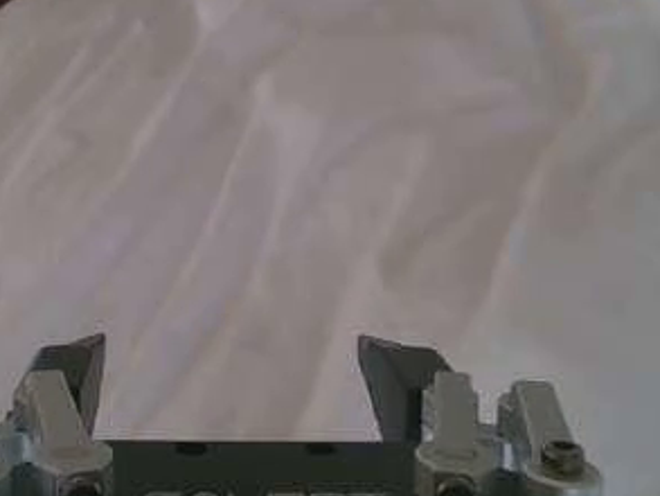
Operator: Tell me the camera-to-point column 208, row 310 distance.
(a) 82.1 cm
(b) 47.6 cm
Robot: b
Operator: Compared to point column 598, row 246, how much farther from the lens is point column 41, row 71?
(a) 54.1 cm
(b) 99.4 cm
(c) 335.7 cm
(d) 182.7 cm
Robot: a
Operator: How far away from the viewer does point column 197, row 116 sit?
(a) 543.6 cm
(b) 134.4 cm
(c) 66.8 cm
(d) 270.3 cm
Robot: c
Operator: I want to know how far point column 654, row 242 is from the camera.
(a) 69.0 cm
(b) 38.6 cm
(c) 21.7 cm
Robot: b
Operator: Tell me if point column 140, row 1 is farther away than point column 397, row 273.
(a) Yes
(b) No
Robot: a
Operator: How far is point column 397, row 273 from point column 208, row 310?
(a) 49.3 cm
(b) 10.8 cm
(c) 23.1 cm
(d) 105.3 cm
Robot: b
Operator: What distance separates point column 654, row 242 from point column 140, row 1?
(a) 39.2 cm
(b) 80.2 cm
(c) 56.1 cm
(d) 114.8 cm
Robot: b
